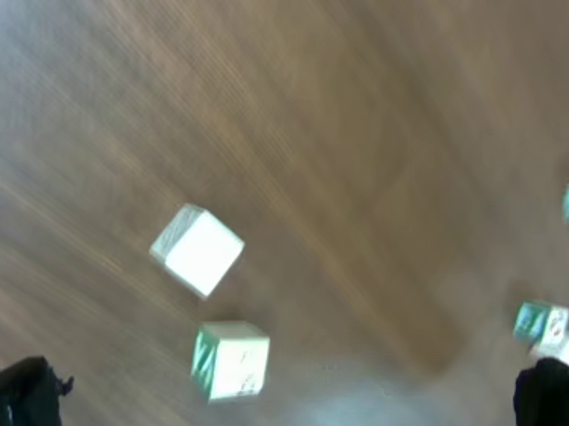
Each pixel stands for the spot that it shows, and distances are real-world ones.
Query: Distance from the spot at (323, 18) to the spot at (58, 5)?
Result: 146 mm
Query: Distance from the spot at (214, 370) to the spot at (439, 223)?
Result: 205 mm
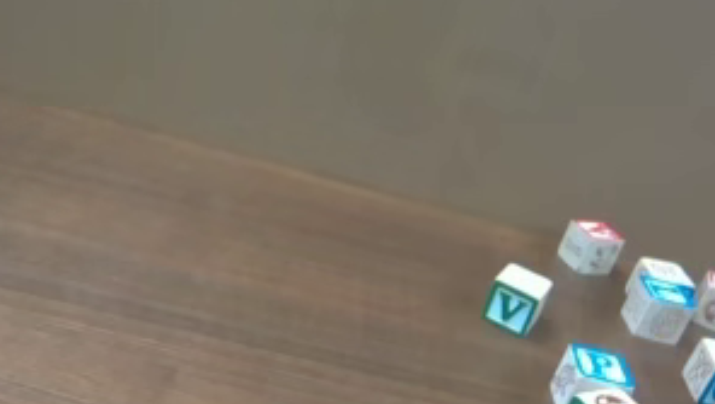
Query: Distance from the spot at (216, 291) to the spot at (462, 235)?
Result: 220 mm
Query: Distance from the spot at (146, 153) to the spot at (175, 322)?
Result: 213 mm
